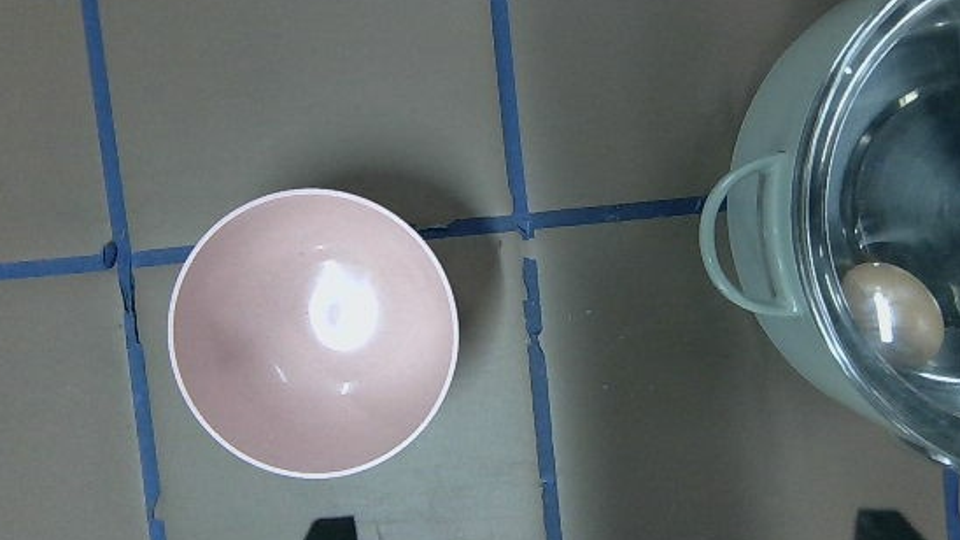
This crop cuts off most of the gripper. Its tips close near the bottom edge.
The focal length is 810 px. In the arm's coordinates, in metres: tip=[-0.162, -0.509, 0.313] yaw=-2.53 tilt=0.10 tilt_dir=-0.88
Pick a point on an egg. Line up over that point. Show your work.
Egg: at (892, 309)
Spot straight below the gripper: (567, 331)
Gap right in the image ≈ 0.157 m
Gap up in the image ≈ 0.018 m
Image right, in the arm's axes = (cos(yaw), sin(yaw)) = (cos(-2.53), sin(-2.53)) = (-0.819, -0.574)
Image up, in the arm's axes = (-sin(yaw), cos(yaw)) = (0.574, -0.819)
Move = gap right × image right + gap up × image up = 0.157 × (-0.819, -0.574) + 0.018 × (0.574, -0.819) = (-0.118, -0.105) m
Goal = tip + move = (-0.162, -0.509) + (-0.118, -0.105) = (-0.280, -0.614) m
Distance to move = √((-0.118)² + (-0.105)²) = 0.158 m
Lined up already (within 0.02 m)? 0.158 ≥ 0.02, so no
